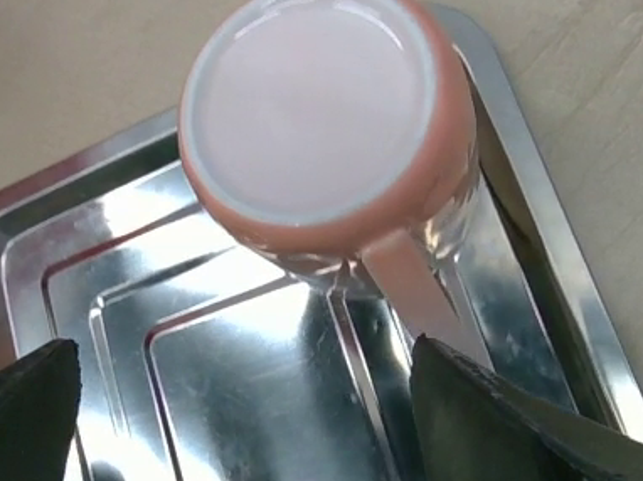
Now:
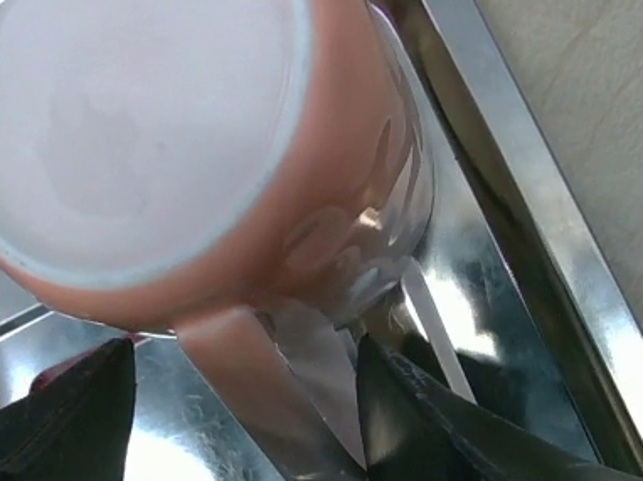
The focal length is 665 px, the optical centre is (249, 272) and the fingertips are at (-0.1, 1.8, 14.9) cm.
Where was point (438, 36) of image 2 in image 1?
[480, 100]
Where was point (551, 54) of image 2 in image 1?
[559, 118]
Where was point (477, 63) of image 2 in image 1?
[506, 120]
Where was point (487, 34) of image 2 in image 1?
[514, 101]
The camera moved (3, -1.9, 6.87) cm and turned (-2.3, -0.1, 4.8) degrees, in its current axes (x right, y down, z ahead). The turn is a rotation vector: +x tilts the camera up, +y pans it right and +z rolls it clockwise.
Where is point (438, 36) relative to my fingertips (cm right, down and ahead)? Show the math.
In image 1: (480, 100)
Lens distortion: small
Corrected for the turn = (480, 100) rotated by (2.3, 0.1, -4.8) degrees = (468, 52)
Parallax in x = 468 − 438 = 30 px
Pixels from centre = 468 − 249 = 219 px
Depth = (focal length × move right − pixels from centre × move ahead) ÷ parallax = (665 × 3 − 219 × 6.87) ÷ 30 = (1995 − 1504.53) ÷ 30 = 490.47 ÷ 30 = 16.3 cm
Right of the camera = (x − centre x) × depth ÷ focal length = (438 − 249) × 16.3 ÷ 665 = 4.6 cm
Down from the camera = (y − centre y) × depth ÷ focal length = (36 − 272) × 16.3 ÷ 665 = -5.8 cm
Offset = (right, down, depth) − fingertips = (4.6, -5.8, 16.3) − (-0.1, 1.8, 14.9) = (4.7, -7.6, 1.4) cm
Between the fingers? no
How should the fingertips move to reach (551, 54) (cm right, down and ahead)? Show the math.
In image 1: (559, 118)
Lens distortion: small, but there's too little parallax to triangulate reliably
Depth ≈ 16.6 cm
Right of the camera = (x − centre x) × depth ÷ focal length = (551 − 249) × 16.6 ÷ 665 = 7.5 cm
Down from the camera = (y − centre y) × depth ÷ focal length = (54 − 272) × 16.6 ÷ 665 = -5.4 cm
Offset = (right, down, depth) − fingertips = (7.5, -5.4, 16.6) − (-0.1, 1.8, 14.9) = (7.6, -7.2, 1.7) cm
Between the fingers? no
